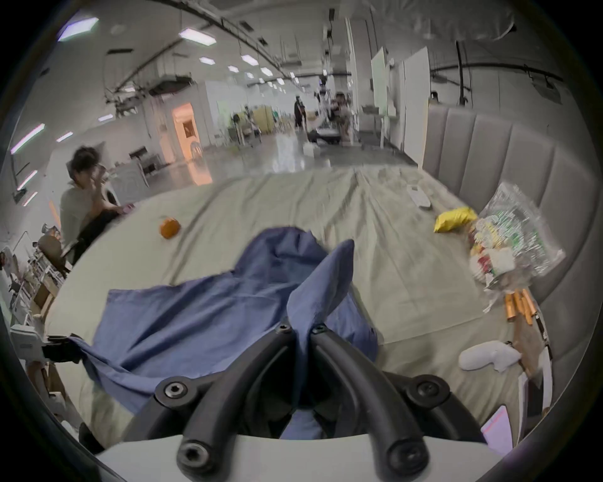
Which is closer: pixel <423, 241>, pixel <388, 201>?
pixel <423, 241>

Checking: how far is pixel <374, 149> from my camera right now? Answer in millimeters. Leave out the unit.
2747

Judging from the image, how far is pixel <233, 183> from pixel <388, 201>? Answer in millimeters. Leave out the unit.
624

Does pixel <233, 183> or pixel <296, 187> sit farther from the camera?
pixel <233, 183>

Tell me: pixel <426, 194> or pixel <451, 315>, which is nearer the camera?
pixel <451, 315>

